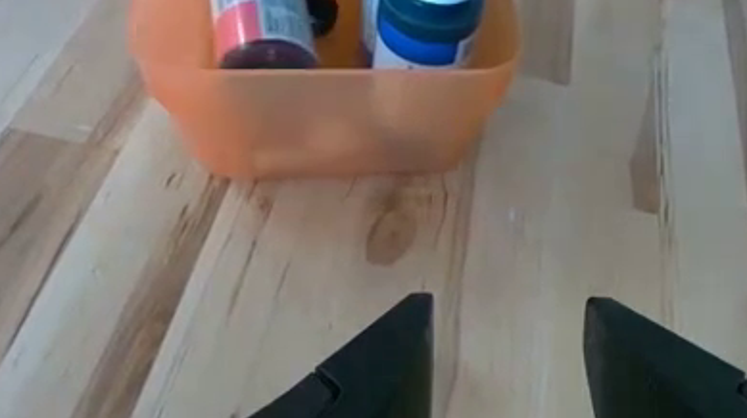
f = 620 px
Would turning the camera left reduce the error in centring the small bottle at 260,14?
yes
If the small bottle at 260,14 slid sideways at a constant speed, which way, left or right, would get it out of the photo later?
right
